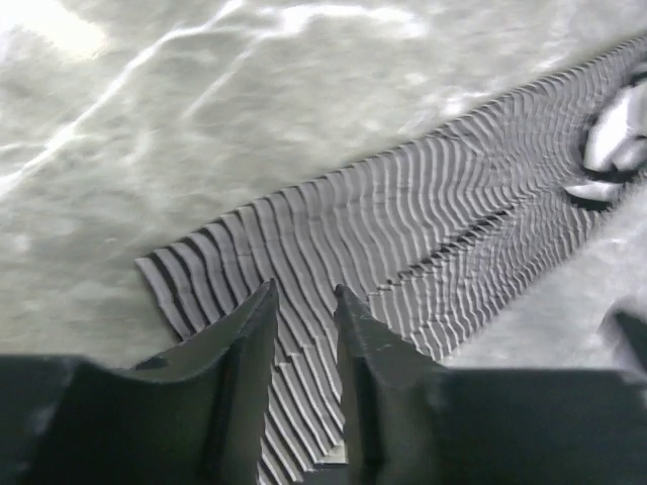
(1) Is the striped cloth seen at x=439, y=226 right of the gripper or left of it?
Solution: right
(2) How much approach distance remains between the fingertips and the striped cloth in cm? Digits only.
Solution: 12.9
